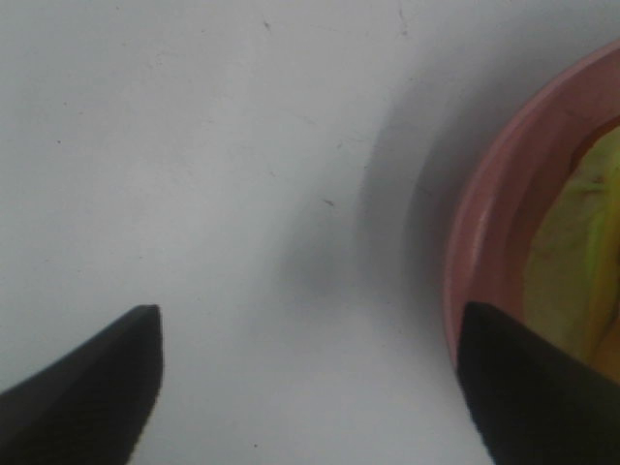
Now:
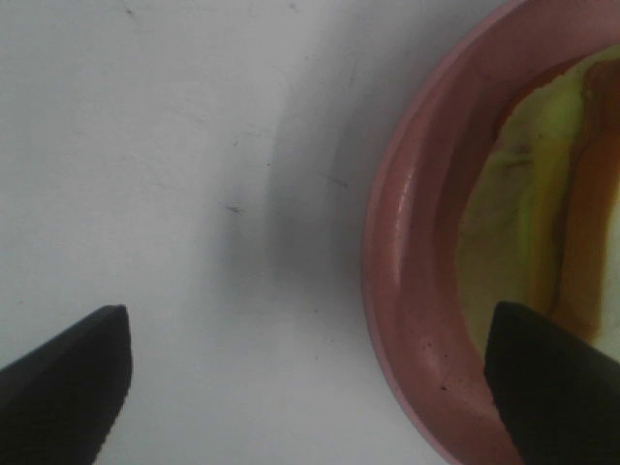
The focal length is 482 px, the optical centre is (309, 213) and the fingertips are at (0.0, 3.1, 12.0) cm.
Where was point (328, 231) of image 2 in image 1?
[409, 234]
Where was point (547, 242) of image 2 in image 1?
[613, 263]
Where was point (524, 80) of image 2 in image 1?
[604, 119]
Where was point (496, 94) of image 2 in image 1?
[578, 129]
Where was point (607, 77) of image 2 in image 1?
out of view
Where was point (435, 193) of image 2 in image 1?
[512, 211]
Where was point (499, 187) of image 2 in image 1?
[573, 210]
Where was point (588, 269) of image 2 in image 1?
out of view
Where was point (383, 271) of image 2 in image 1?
[459, 274]
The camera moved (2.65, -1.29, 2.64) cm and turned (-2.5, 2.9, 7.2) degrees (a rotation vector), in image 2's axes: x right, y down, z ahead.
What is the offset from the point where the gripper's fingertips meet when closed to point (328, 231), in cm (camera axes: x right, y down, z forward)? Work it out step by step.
In image 1: (409, 234)
Lens distortion: small
Corrected for the turn = (409, 234) rotated by (2.5, -2.9, -7.2) degrees = (384, 202)
Shift in x = 384 - 328 = 56 px
Pixels from centre = 384 - 309 = 75 px
Depth = (focal length * move right - pixels from centre * move ahead) / shift = (482 * 2.65 - 75 * 2.64) / 56 = (1277.3 - 198) / 56 = 1079.3 / 56 = 19.3 cm
Right of the camera = (x - centre x) * depth / focal length = (328 - 309) * 19.3 / 482 = 0.8 cm
Down from the camera = (y - centre y) * depth / focal length = (231 - 213) * 19.3 / 482 = 0.7 cm
Offset = (right, down, depth) - fingertips = (0.8, 0.7, 19.3) - (0.0, 3.1, 12.0) = (0.8, -2.4, 7.3) cm
Between the fingers? no
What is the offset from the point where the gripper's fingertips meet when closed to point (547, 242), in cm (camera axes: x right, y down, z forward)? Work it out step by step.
In image 1: (613, 263)
Lens distortion: small
Corrected for the turn = (613, 263) rotated by (2.5, -2.9, -7.2) degrees = (582, 205)
Shift in y = 205 - 242 = -37 px
Pixels from centre = 205 - 213 = -8 px
Depth = (focal length * move down - pixels from centre * move ahead) / shift = (482 * (-1.29) - (-8) * 2.64) / (-37) = (-621.78 - (-21.12)) / (-37) = -600.66 / (-37) = 16.2 cm
Right of the camera = (x - centre x) * depth / focal length = (547 - 309) * 16.2 / 482 = 8.0 cm
Down from the camera = (y - centre y) * depth / focal length = (242 - 213) * 16.2 / 482 = 1.0 cm
Offset = (right, down, depth) - fingertips = (8.0, 1.0, 16.2) - (0.0, 3.1, 12.0) = (8.0, -2.1, 4.2) cm
Between the fingers? no
